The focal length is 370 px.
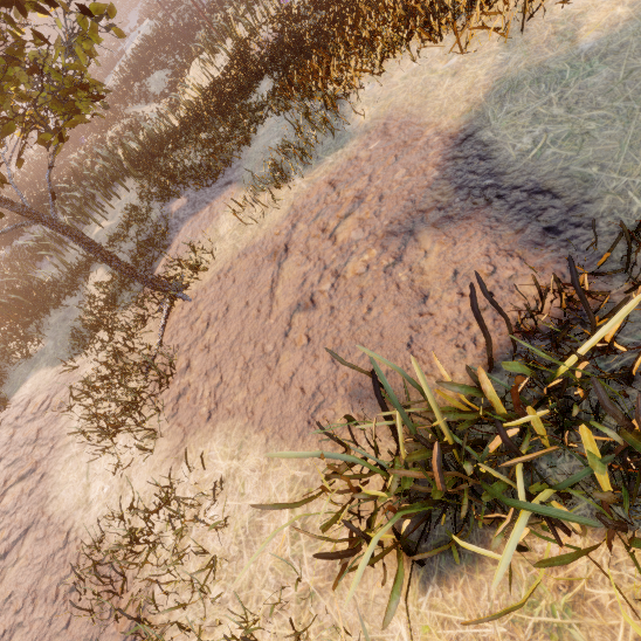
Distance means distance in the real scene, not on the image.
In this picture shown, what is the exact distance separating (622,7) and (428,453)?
5180 mm

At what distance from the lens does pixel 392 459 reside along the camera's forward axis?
3417mm

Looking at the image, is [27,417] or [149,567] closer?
[149,567]

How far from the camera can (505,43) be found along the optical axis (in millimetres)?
5077

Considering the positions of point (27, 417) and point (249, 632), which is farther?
point (27, 417)

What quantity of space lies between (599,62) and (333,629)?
599 cm

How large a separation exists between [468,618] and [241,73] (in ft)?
51.2

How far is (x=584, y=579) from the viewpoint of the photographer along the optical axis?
7.89ft

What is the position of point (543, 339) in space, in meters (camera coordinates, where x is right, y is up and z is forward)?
(1.82, -0.16, 3.19)

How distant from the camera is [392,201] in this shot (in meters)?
4.96

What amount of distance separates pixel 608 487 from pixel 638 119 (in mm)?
3299

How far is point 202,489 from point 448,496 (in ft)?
9.99

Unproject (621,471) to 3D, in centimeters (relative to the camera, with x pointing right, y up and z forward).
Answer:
(196, -100, 255)

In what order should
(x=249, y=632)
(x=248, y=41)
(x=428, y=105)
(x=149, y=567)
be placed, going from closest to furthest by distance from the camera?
(x=249, y=632)
(x=149, y=567)
(x=428, y=105)
(x=248, y=41)

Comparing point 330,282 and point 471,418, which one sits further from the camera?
point 330,282

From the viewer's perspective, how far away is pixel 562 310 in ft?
10.5

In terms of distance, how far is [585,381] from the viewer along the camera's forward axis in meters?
2.63

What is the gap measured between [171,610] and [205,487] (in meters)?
1.23

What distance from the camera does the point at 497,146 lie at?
4381 millimetres

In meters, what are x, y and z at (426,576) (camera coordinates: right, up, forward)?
(0.80, -1.95, 2.85)

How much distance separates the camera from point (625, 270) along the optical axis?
3.03 m

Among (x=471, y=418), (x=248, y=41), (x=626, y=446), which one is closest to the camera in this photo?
(x=626, y=446)

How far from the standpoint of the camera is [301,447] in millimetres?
4018
